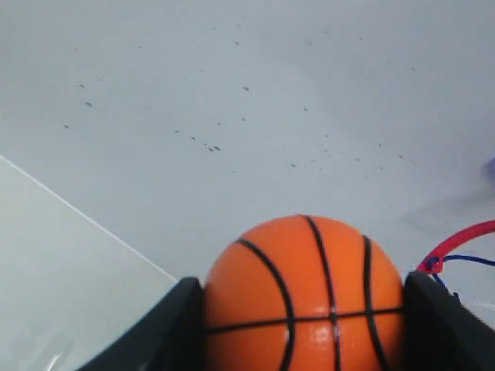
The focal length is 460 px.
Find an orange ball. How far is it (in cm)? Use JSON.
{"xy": [305, 321], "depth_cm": 9.5}
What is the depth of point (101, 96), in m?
0.36
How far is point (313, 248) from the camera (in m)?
0.10
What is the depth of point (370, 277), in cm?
10.5
